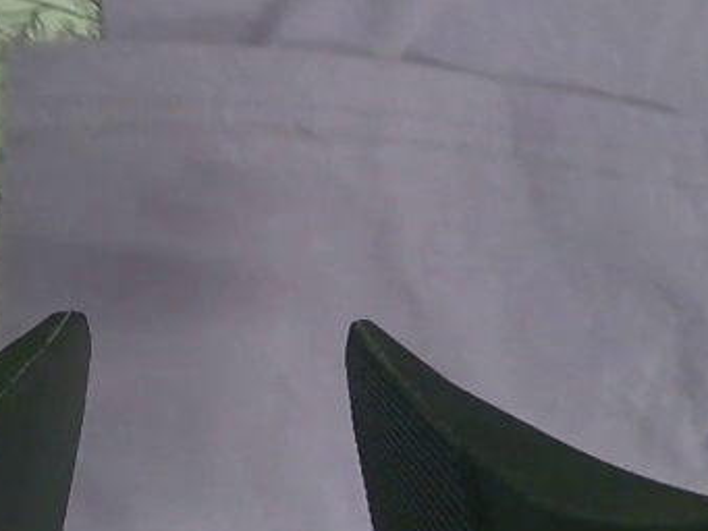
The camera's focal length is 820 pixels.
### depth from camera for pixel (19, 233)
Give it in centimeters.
Roughly 18 cm.

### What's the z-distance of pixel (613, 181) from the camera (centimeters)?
It's roughly 24 cm from the lens.

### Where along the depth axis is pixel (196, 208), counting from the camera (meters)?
About 0.19 m.

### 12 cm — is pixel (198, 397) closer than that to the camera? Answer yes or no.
No

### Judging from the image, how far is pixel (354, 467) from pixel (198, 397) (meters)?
My estimate is 0.05 m.

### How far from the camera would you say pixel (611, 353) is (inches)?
Its depth is about 10 in.

